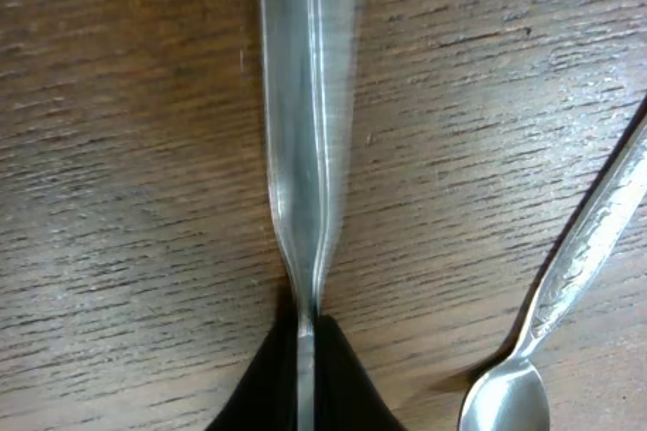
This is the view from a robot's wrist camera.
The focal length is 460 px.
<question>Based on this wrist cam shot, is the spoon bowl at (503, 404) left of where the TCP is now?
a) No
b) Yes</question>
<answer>a</answer>
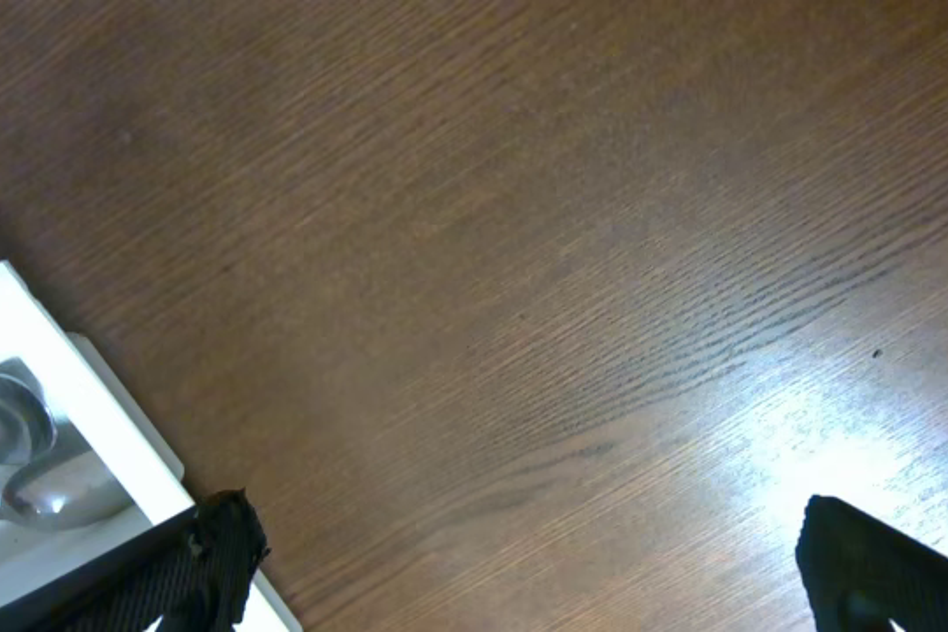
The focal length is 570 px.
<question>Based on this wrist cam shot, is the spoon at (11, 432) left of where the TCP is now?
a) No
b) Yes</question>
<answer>b</answer>
